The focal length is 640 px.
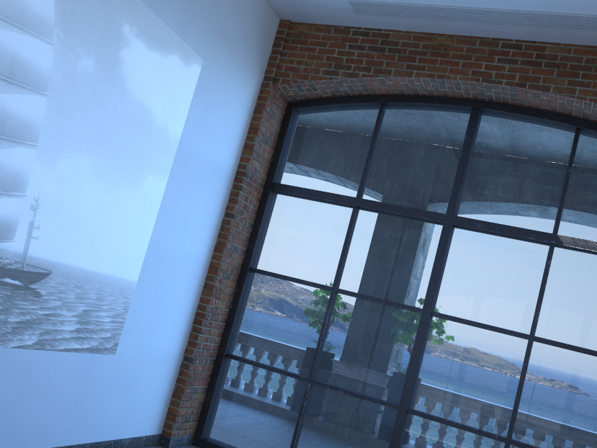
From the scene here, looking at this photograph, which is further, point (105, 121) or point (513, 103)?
point (513, 103)

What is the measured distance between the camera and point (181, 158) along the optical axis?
5.05 metres

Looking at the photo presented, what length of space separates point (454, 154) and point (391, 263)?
1.12 m

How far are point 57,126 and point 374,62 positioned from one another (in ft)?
9.37

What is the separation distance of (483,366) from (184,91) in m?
3.23

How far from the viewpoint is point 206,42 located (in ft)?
16.6

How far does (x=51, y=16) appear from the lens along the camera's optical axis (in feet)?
12.1

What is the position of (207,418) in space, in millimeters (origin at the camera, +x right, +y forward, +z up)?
(-838, 5819, -1787)

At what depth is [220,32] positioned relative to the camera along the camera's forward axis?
206 inches

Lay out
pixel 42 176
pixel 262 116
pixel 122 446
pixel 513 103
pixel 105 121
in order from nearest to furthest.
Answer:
1. pixel 42 176
2. pixel 105 121
3. pixel 122 446
4. pixel 513 103
5. pixel 262 116

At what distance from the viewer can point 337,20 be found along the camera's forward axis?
18.9ft

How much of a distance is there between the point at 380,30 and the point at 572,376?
332cm

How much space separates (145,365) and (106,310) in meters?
0.77

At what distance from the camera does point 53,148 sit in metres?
3.87

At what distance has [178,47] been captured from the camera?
15.6 feet

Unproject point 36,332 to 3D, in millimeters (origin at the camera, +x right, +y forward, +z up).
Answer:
(-1629, 4004, -675)

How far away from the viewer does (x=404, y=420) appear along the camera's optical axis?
204 inches

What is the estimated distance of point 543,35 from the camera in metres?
5.04

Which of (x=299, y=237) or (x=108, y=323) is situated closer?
(x=108, y=323)

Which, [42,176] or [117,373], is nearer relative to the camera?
[42,176]

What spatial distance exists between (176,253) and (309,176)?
5.17 ft

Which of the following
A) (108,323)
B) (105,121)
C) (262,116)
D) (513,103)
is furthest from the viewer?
(262,116)

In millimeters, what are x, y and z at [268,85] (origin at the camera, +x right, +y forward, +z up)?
(-269, 5929, 1271)
